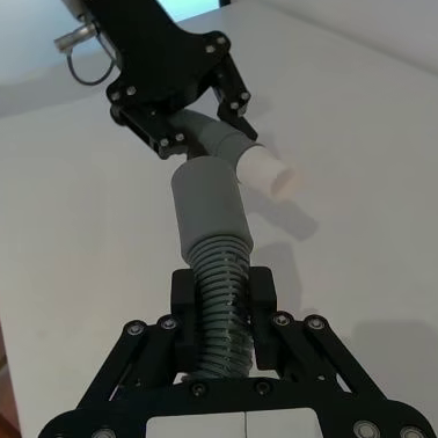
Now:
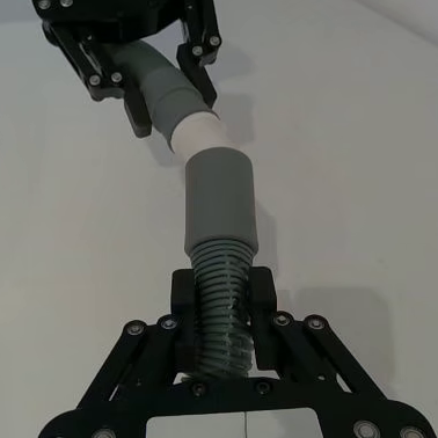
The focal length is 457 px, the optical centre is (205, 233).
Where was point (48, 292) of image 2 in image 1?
[112, 343]
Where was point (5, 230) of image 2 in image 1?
[70, 290]
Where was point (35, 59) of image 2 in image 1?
[81, 136]
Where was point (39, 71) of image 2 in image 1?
[86, 146]
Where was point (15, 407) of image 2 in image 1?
out of view
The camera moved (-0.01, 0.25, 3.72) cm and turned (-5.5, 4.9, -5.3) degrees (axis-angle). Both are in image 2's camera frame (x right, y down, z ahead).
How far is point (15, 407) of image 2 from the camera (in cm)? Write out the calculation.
In image 1: out of view, so can't triangulate
Estimated depth ≈ 23.7 cm
